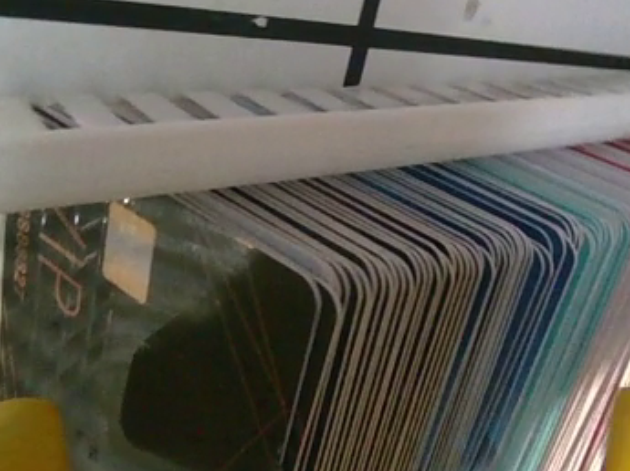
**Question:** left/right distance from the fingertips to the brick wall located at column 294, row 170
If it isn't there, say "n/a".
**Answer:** n/a

**Question:** The credit cards located at column 461, row 340 — how much sideways and how much up or down to line up? If it isn't there, say "n/a".
**Answer:** The offset is 0.6 in right and 0.6 in up.

